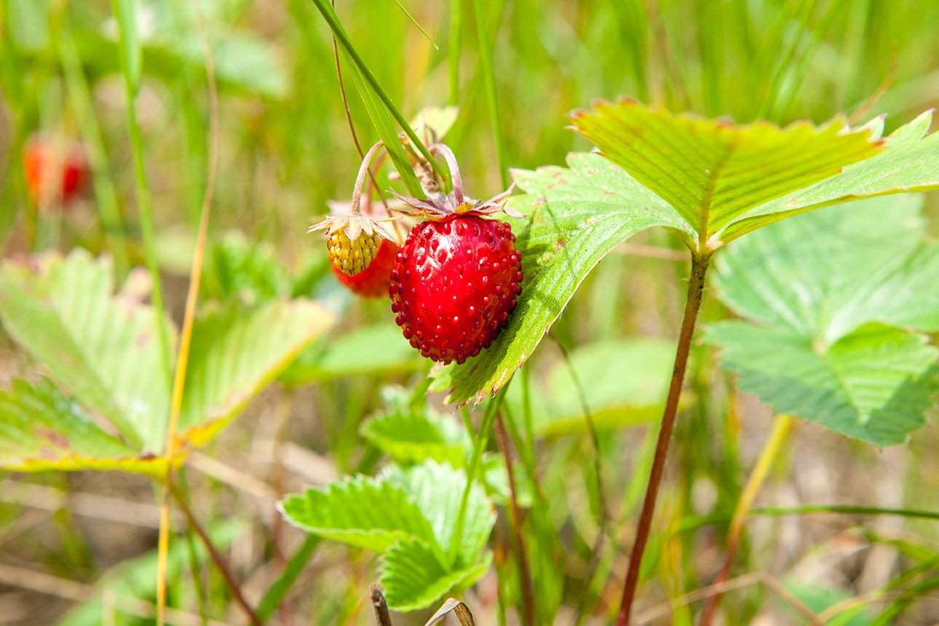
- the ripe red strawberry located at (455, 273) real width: 13 millimeters
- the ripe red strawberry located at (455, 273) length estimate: 22 millimeters
